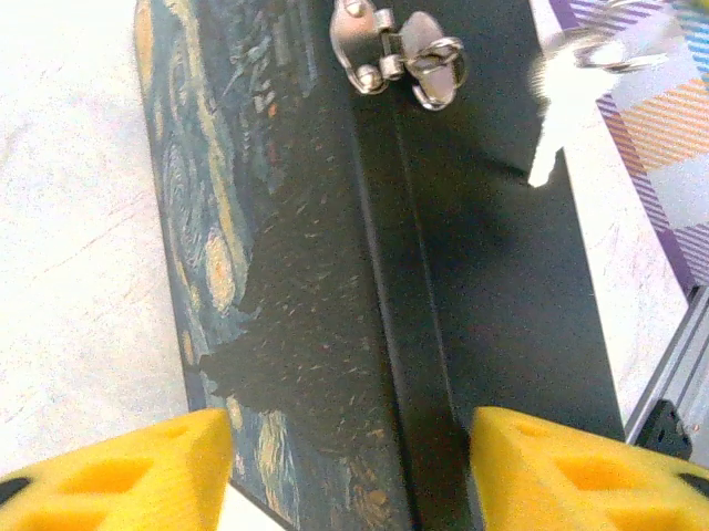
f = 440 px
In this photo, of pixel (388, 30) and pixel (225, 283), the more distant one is pixel (225, 283).
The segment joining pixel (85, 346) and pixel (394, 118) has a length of 193 millimetres.
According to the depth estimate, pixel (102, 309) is 216 millimetres from the camera.
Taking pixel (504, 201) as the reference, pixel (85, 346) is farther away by 99 millimetres.
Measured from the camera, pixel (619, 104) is 552 millimetres away.
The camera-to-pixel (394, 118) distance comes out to 96 millimetres.
